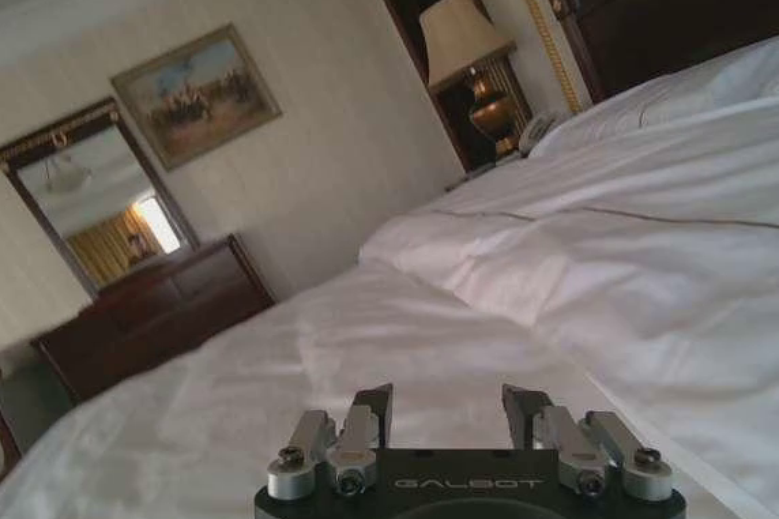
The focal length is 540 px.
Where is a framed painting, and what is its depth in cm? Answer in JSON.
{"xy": [196, 79], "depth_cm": 328.7}
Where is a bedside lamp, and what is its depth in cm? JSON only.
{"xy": [465, 38], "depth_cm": 227.9}
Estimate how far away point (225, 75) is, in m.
3.328
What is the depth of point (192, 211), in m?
3.366
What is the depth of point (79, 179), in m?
3.143
